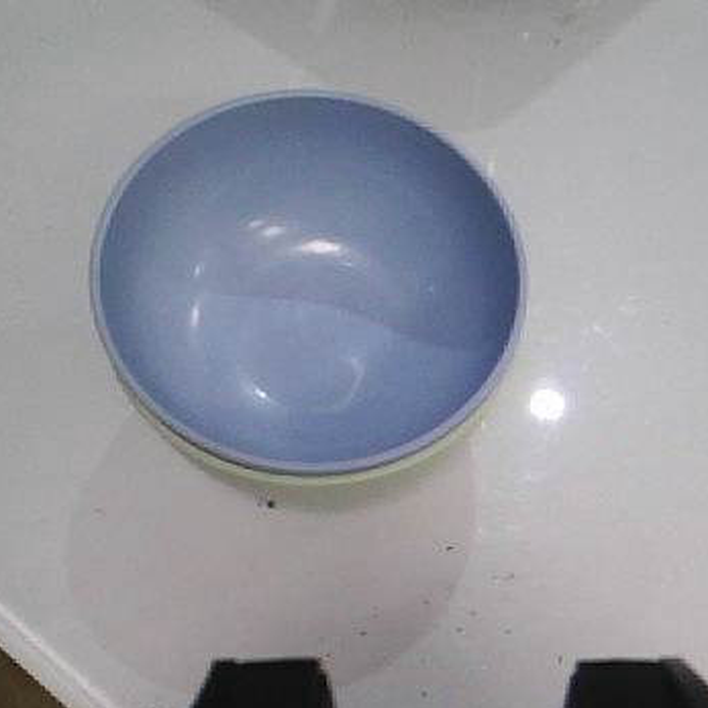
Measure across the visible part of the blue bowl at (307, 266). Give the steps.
Real span: about 13.4 cm
Opposite edges: (92, 284), (521, 284)
Apparent span = 521 - 92 = 429 px
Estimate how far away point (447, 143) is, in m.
0.34
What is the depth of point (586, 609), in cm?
34.3
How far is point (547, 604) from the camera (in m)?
0.34
